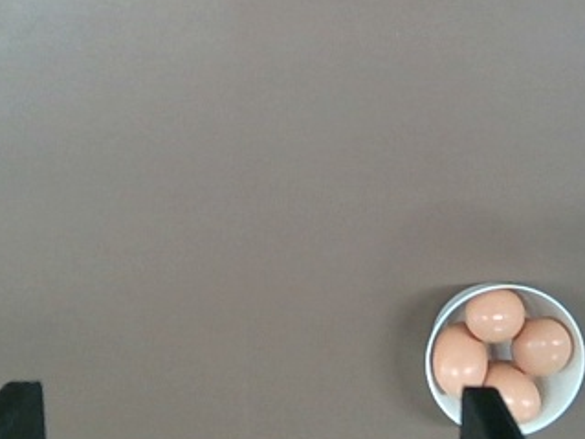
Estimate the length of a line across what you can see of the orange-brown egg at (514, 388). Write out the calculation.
Real size: about 4.5 cm
Opposite edges: (492, 364), (536, 413)
Size in the image = sqrt((536 - 492)^2 + (413 - 364)^2) = 66 px
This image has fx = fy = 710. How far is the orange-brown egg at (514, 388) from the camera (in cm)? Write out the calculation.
Distance = focal length * real size / size in the image = 710 * 4.5 / 66 = 48.4 cm
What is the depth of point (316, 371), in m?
0.571
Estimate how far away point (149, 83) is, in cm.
55.2
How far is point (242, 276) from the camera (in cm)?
56.5
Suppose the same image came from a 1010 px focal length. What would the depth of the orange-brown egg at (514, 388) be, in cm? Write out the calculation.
Distance = focal length * real size / size in the image = 1010 * 4.5 / 66 = 68.9 cm
